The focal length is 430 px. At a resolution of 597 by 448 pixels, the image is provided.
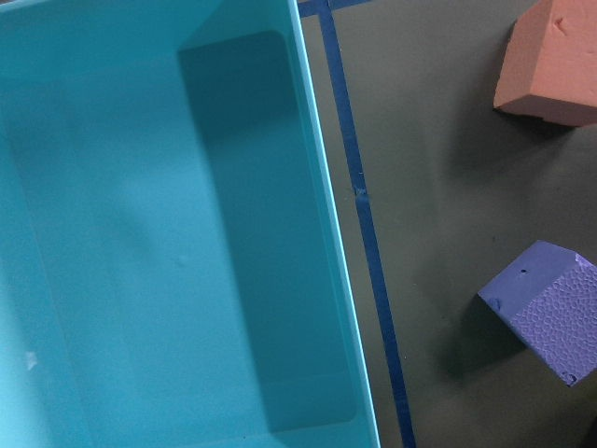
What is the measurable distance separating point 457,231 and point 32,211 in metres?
0.321

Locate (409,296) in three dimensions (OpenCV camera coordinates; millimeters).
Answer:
(83, 53, 327)

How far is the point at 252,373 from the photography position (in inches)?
13.40

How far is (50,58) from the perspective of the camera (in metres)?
0.285

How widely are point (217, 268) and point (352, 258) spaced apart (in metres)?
0.102

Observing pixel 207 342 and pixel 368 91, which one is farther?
pixel 207 342

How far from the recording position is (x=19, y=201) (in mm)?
326

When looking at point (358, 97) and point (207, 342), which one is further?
point (207, 342)

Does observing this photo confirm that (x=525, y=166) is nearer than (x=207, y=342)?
Yes

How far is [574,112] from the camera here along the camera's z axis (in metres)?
0.280

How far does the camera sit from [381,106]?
12.20 inches

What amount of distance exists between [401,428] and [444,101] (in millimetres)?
251

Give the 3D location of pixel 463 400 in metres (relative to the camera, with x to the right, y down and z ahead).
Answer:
(0.127, 0.135, 0.336)

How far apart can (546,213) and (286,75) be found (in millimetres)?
212

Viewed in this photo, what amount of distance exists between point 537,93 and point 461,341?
0.597 feet

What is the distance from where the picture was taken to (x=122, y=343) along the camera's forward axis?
34.2cm

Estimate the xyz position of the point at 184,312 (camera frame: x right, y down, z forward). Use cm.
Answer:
(-8.9, 6.6, 33.6)

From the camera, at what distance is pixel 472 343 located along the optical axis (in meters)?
0.330

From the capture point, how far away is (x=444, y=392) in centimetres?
33.6

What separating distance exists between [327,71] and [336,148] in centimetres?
5.5

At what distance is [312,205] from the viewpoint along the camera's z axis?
0.321 m
